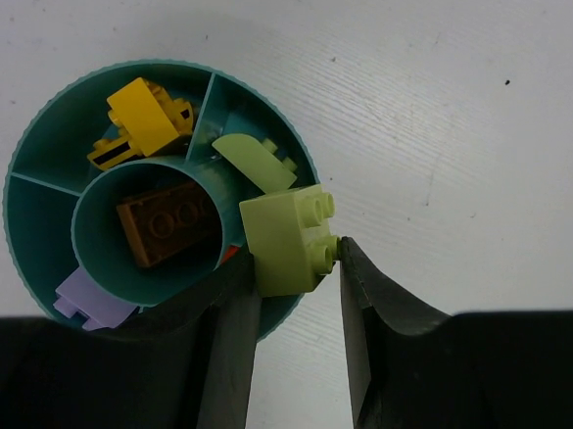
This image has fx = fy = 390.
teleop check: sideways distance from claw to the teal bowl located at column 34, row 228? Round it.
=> Left: 5 inches.
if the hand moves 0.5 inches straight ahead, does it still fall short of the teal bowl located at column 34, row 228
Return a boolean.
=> True
